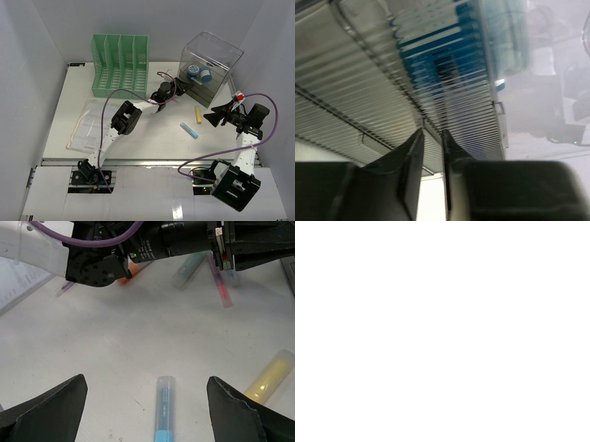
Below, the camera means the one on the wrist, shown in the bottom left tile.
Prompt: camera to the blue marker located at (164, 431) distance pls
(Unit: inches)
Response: That's 12.1 in.

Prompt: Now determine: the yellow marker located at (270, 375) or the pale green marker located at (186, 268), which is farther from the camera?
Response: The pale green marker is farther.

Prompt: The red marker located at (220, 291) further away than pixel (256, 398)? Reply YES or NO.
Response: YES

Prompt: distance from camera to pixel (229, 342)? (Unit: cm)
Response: Maybe 36.0 cm.

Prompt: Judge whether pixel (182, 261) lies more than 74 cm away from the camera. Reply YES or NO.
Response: NO

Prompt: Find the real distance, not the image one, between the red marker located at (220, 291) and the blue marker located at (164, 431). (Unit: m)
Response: Roughly 0.230 m.

